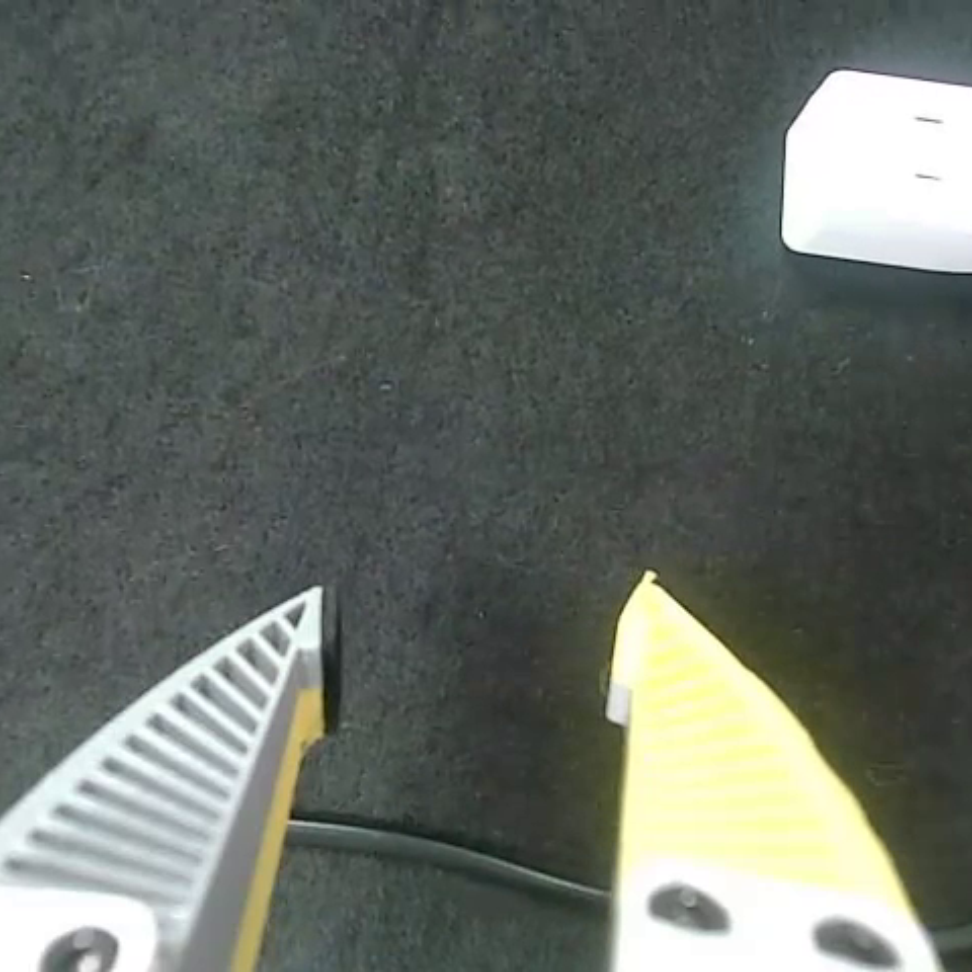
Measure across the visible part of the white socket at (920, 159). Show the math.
Physical size ≈ 3.4 cm
Edge pixels: (907, 267), (931, 82)
Size in the image = √((931 − 907)² + (267 − 82)²) = 187 px
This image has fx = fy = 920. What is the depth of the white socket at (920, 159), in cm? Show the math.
Distance from the camera = focal length × physical size ÷ size in the image = 920 × 3.4 ÷ 187 = 16.7 cm
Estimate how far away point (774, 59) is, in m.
0.19
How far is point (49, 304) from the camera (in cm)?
18.4
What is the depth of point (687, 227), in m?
0.19
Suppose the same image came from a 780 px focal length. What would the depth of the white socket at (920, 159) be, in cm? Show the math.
Distance from the camera = focal length × physical size ÷ size in the image = 780 × 3.4 ÷ 187 = 14.2 cm
